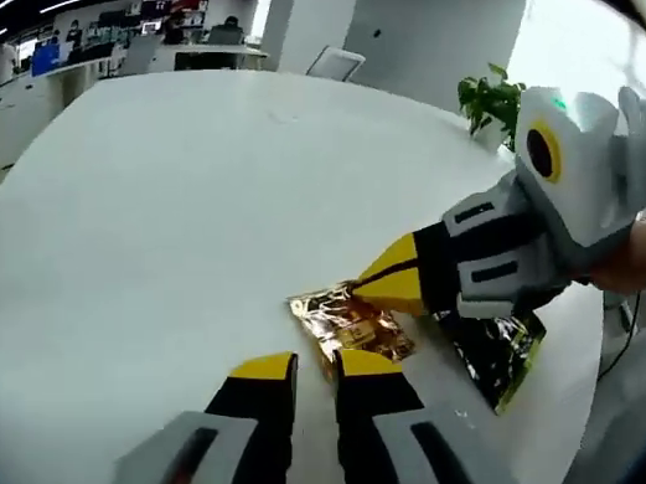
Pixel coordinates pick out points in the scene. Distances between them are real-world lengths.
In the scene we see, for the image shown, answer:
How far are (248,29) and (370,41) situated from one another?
347.8 cm

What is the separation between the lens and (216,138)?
0.30 meters

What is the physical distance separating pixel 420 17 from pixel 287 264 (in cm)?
332.3

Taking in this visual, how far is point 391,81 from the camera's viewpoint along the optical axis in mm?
2647

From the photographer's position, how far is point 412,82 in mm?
2443

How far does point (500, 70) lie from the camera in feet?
2.31

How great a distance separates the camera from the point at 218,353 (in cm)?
12.4

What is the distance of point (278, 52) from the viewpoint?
7.026 feet

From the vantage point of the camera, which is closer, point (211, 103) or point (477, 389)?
point (477, 389)

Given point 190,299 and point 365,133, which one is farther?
point 365,133

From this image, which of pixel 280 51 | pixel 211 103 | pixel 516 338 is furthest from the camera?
pixel 280 51

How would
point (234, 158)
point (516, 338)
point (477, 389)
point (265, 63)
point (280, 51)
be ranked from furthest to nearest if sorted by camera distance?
point (265, 63) > point (280, 51) > point (234, 158) > point (516, 338) > point (477, 389)

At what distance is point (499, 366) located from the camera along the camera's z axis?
5.83 inches

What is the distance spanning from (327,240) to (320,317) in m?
0.07

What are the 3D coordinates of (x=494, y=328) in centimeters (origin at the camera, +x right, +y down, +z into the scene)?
(14.0, 7.1, 17.2)

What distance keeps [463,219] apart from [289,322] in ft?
0.40

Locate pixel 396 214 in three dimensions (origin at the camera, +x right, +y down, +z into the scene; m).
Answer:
(0.076, -0.029, 0.265)

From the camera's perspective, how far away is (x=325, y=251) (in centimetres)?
20.1

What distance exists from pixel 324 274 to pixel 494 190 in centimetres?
13.0

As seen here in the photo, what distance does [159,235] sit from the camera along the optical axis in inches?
6.63

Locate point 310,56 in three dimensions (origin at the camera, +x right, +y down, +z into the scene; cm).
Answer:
(-10.6, -196.9, 228.9)

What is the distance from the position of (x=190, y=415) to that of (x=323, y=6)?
3.06 m

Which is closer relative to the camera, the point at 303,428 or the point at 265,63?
the point at 303,428
